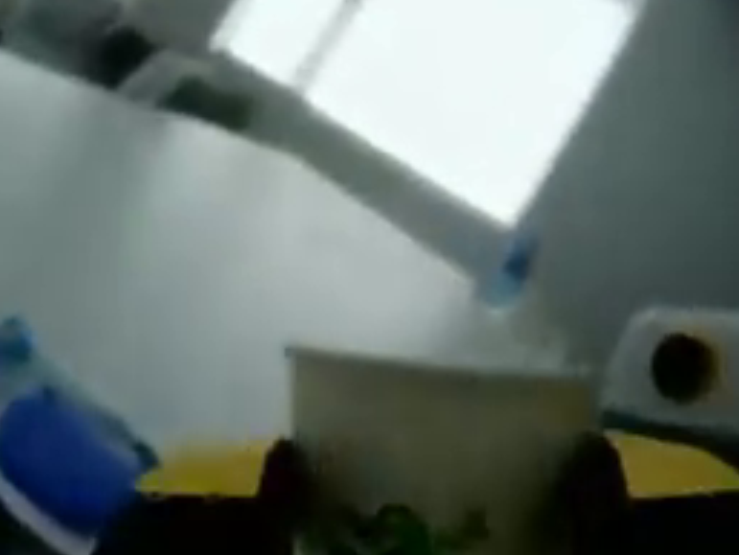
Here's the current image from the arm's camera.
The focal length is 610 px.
the point at (142, 53)/the paper cup at pixel (438, 533) farther from lens	The point at (142, 53).
depth at the point at (67, 383)	0.37 m.
depth reading for the point at (311, 340)	0.73 m.
range the paper cup at pixel (438, 533) to the point at (452, 240)	2.39 m.
the point at (156, 424) distance from viewpoint	0.41 m.
the point at (119, 127) depth from viewpoint	1.08 m.
deeper object, the point at (452, 240) vs the point at (127, 329)	The point at (452, 240).
Distance (the point at (311, 340), the point at (156, 424))	0.33 m.
